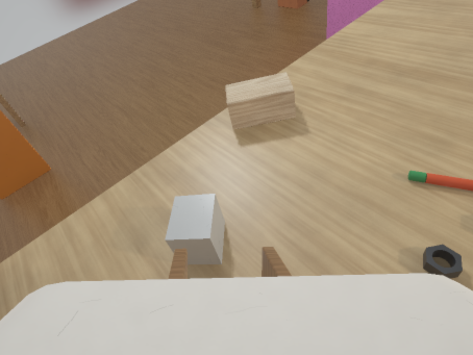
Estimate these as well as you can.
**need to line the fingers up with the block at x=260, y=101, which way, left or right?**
Easy: right.

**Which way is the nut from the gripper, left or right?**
My answer: right.

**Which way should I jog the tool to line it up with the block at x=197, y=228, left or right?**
Looks like left.

